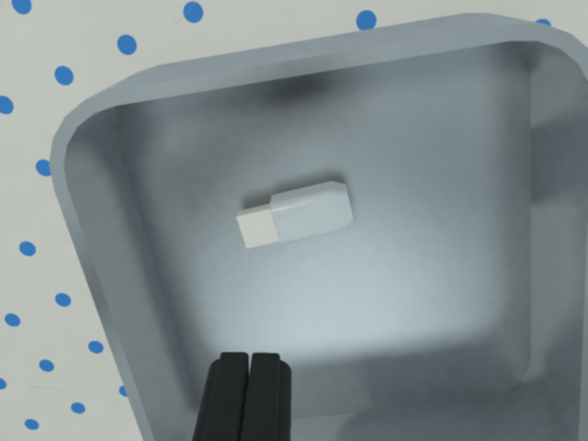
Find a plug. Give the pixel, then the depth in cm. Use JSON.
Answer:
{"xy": [298, 215], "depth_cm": 24.8}

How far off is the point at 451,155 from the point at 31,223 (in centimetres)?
20.5

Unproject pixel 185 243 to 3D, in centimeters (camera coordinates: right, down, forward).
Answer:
(-5.3, 1.2, 27.4)

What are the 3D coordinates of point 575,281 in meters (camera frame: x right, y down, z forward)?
(0.111, 0.024, 0.220)

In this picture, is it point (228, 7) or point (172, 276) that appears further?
point (172, 276)

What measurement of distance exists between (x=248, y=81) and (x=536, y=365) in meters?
0.210

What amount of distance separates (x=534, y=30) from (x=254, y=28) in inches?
4.42

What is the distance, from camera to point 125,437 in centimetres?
33.0

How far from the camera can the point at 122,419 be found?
324 millimetres

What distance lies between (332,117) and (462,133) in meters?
0.058

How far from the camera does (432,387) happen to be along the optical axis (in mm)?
304

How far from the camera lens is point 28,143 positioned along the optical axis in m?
0.260

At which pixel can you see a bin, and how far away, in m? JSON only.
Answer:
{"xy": [381, 296], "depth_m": 0.282}

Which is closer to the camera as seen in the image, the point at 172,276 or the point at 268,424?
the point at 268,424

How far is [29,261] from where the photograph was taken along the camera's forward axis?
0.285 meters

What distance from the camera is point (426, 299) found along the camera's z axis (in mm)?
282

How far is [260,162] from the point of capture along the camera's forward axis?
256 millimetres

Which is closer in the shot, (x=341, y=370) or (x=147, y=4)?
(x=147, y=4)

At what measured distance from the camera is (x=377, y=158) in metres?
0.254
